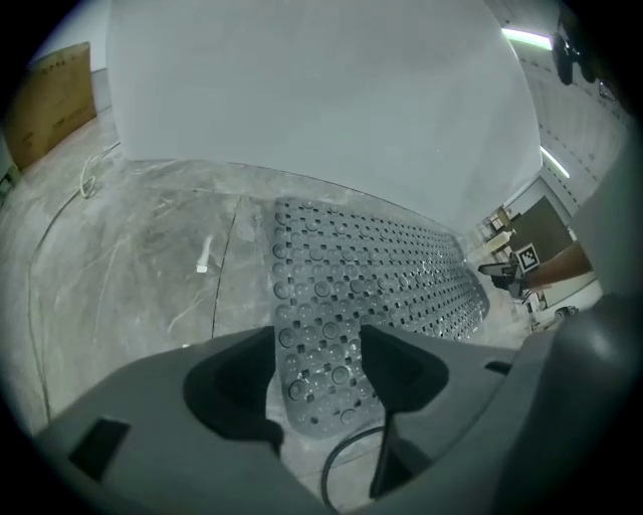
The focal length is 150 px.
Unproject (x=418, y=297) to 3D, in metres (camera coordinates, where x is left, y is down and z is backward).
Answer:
(-0.203, 0.090, -0.274)

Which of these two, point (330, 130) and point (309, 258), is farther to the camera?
point (330, 130)

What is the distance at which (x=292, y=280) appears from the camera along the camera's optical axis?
0.202 meters

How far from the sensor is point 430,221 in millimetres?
529

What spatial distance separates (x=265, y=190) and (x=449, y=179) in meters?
0.574

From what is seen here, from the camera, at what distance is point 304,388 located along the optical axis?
0.137 metres

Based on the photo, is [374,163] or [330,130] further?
[374,163]

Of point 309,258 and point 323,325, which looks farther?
point 309,258

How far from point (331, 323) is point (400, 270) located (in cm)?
19.2

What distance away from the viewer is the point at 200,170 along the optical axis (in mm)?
246

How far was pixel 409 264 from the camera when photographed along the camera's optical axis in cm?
31.3

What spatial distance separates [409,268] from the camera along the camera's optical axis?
1.007 feet

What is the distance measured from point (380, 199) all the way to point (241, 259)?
0.419 metres

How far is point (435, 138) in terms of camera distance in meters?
0.279

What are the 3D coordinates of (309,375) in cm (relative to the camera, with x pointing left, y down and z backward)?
(1.1, 14.1, -14.7)

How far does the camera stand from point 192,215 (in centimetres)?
19.3

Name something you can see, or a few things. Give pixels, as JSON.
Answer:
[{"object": "white tub", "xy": [302, 92]}]

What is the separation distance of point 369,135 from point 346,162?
85 mm
